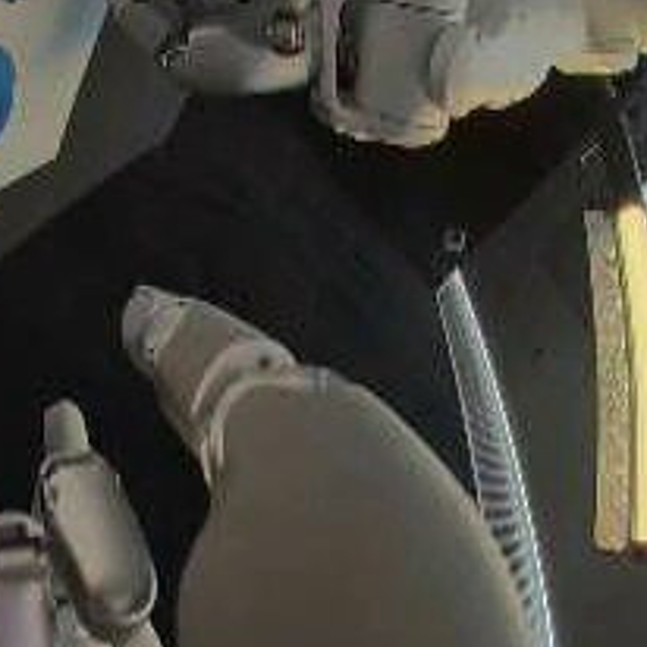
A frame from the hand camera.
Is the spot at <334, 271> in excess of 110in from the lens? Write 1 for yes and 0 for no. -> 0
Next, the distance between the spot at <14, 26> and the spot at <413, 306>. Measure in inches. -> I get 95.0in.
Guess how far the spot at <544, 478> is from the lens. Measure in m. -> The camera is 1.673m from the spot at <544, 478>.
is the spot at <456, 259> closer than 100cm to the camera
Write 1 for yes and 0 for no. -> 0
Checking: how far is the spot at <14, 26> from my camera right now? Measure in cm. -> Around 19.9cm.
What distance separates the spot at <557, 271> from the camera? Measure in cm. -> It's 224.0cm away.
